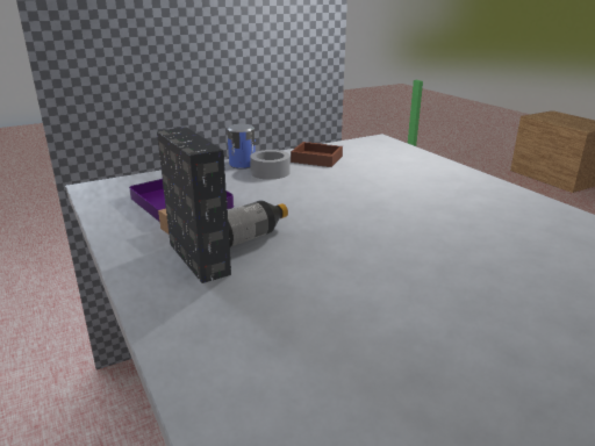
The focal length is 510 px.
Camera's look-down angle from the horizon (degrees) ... 25
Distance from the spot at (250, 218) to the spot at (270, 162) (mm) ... 367
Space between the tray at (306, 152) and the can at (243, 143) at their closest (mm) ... 100
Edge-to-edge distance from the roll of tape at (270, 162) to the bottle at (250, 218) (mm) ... 268
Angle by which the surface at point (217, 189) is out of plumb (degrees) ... 0
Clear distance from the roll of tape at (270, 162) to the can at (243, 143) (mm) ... 13
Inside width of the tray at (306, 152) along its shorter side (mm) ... 93
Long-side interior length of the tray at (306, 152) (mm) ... 111
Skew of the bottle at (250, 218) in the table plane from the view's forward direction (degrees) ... 50
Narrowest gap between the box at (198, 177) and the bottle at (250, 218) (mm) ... 13
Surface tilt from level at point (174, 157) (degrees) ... 90
